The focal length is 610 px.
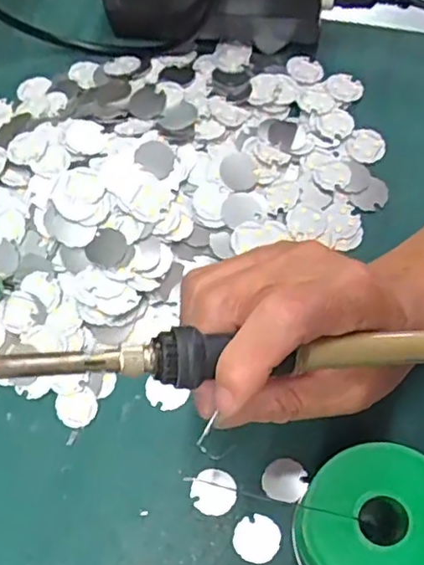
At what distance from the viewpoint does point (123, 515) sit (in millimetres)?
321

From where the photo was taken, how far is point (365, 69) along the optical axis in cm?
45.1

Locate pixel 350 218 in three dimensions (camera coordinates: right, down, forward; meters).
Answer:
(0.087, -0.037, 0.397)

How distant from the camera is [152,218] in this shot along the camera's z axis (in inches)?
14.75

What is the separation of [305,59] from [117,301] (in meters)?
0.218

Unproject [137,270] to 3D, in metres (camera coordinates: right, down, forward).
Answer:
(-0.044, -0.004, 0.363)

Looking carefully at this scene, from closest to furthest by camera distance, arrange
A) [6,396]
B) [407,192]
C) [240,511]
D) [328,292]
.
[328,292] → [240,511] → [6,396] → [407,192]

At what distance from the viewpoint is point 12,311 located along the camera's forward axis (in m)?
0.366

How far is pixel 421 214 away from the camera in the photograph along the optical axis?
1.317 ft

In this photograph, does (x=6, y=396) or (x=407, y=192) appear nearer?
(x=6, y=396)

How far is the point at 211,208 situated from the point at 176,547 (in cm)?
20.4

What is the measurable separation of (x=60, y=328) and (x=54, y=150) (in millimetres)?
110

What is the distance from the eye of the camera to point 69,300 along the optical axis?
1.193ft

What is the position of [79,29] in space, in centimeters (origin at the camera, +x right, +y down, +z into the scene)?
(-9.2, -16.8, 45.9)

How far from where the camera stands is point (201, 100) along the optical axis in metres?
0.418

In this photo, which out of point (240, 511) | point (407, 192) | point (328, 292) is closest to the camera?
point (328, 292)

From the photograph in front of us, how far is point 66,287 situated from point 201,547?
17.1 centimetres

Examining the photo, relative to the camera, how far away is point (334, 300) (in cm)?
21.6

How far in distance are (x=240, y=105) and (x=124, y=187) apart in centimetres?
10.3

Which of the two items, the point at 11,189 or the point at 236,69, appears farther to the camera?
the point at 236,69

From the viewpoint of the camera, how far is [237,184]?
1.314 feet

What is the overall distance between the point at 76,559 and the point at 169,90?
0.295m

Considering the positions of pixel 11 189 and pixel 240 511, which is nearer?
pixel 240 511
